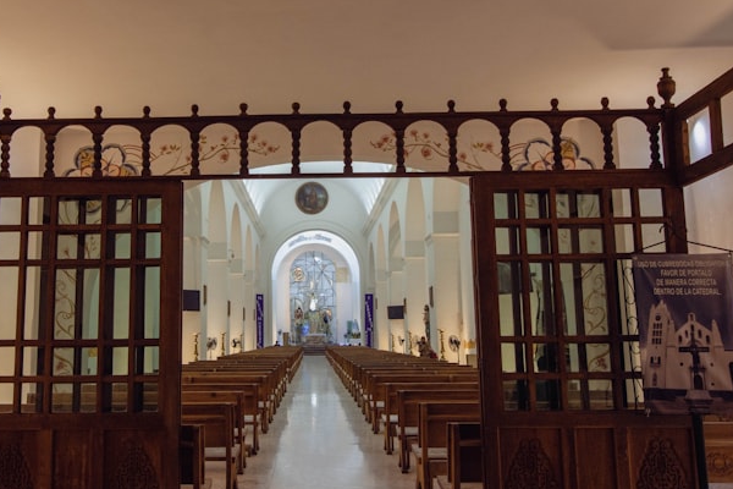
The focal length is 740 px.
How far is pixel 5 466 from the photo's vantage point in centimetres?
486

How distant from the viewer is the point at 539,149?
29.4 ft

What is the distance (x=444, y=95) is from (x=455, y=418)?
11.3 feet

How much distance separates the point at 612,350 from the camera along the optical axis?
5.34m

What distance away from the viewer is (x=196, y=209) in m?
17.5

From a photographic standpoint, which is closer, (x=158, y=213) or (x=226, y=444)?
(x=158, y=213)

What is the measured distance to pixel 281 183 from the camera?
30.3 meters

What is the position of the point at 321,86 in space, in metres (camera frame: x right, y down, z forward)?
(-0.47, -1.65, 7.61)

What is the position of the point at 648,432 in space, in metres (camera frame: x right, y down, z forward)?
(1.88, 1.26, 5.30)

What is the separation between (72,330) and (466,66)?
14.6 ft

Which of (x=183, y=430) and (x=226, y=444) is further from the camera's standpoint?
(x=226, y=444)

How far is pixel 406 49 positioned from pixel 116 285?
3428mm

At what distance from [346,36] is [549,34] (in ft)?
5.83

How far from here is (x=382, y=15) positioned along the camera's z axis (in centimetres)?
603

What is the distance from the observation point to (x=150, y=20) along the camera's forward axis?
5.84 meters

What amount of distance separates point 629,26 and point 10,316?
5775 millimetres

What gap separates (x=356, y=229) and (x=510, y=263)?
27451mm

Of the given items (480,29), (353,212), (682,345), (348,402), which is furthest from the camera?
(353,212)

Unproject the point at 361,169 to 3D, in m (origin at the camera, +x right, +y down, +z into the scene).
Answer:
(-0.21, -2.38, 23.38)

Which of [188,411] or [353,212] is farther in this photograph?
[353,212]

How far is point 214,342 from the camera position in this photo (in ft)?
66.6

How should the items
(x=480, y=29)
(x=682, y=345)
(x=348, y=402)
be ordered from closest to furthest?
(x=682, y=345), (x=480, y=29), (x=348, y=402)

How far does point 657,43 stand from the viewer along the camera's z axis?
697 cm
